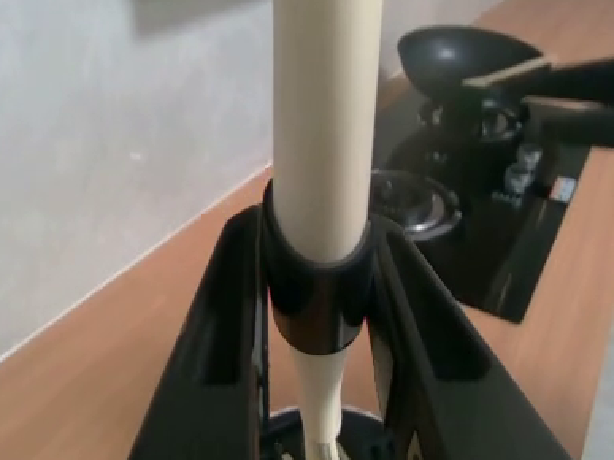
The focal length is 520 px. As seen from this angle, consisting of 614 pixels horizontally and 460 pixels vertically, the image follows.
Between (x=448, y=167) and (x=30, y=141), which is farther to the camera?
(x=448, y=167)

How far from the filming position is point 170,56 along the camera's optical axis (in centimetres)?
61.0

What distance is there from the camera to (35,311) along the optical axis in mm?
584

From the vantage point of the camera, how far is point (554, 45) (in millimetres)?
1256

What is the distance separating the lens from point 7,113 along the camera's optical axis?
0.486m

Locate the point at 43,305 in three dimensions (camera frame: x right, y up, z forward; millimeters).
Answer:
(-310, -88, 589)

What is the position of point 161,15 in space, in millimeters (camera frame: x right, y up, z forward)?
(-165, 242, 583)

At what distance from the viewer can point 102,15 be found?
0.528 m

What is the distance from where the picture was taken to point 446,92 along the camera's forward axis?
84.6 cm

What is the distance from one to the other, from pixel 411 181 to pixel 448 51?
296 mm

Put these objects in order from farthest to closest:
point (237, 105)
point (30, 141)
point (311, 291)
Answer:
point (237, 105) → point (30, 141) → point (311, 291)

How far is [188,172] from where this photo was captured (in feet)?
2.297

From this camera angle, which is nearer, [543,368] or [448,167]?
[543,368]

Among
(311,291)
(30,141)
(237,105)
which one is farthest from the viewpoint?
(237,105)

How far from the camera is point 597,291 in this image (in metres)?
0.614

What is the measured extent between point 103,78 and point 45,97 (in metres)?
0.069

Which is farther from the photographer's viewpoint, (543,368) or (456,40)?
(456,40)

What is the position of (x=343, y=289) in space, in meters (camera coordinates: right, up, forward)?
(0.007, -0.011, 0.097)

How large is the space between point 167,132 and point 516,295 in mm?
459

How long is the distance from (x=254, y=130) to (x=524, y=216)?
398 millimetres

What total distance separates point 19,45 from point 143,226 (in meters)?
0.262

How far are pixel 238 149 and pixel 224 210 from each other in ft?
0.300

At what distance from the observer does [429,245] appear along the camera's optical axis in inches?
26.18
